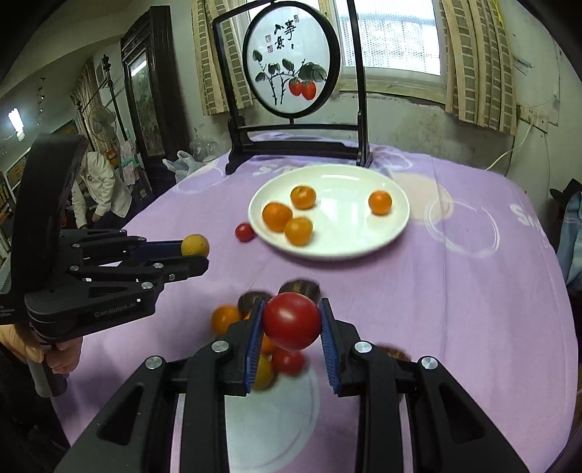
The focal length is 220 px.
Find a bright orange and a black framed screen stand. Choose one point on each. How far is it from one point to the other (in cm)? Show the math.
Bright orange: at (277, 214), depth ~ 31.8 cm
Black framed screen stand: at (312, 81), depth ~ 35.5 cm
Gap across the image ~ 29.1 cm
Depth gap = 35.5 - 31.8 = 3.7 cm
Straight-line distance = sqrt(gap across the image**2 + depth gap**2) = sqrt(29.1**2 + 3.7**2) = 29.3 cm
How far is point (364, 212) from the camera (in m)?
0.35
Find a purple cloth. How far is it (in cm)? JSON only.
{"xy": [469, 289], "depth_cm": 21.2}
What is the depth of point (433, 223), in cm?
30.6
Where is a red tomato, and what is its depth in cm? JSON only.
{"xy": [291, 319], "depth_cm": 9.8}
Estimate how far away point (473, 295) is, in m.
0.21
